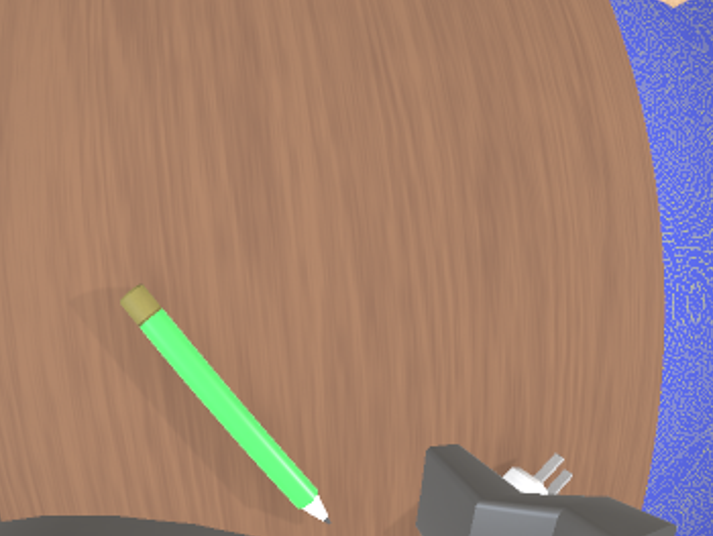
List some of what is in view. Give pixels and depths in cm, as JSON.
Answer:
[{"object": "pen", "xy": [221, 400], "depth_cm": 15.3}]

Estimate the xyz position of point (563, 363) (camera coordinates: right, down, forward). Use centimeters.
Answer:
(10.2, 4.2, 20.8)

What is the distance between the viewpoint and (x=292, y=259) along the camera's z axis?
0.567ft

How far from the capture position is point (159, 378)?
0.16 metres

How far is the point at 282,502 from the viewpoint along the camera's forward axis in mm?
169

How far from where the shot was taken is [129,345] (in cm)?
15.5

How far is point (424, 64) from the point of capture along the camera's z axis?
191mm

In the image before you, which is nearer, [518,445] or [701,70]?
[518,445]

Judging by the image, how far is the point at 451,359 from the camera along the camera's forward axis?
0.19 m

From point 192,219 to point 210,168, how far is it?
0.02 metres

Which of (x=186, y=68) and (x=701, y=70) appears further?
(x=701, y=70)

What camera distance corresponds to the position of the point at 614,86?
0.23 m

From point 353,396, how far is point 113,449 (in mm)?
98

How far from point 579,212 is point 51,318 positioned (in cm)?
23.9

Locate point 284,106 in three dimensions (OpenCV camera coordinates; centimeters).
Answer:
(-2.6, -6.4, 17.4)

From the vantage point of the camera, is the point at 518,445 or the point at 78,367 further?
the point at 518,445

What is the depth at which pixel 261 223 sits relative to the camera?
0.558 feet

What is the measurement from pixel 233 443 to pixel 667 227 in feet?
4.57
